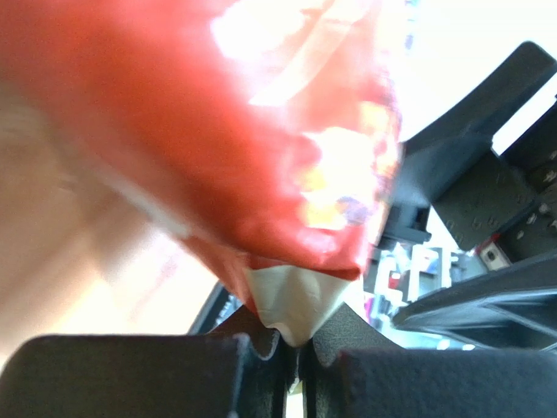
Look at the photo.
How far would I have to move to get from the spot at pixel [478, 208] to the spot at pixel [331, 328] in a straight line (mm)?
163 millimetres.

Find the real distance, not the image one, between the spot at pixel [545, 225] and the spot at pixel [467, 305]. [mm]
71 millimetres.

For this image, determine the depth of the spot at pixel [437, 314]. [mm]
153 millimetres.

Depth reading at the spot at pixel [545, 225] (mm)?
184 millimetres.

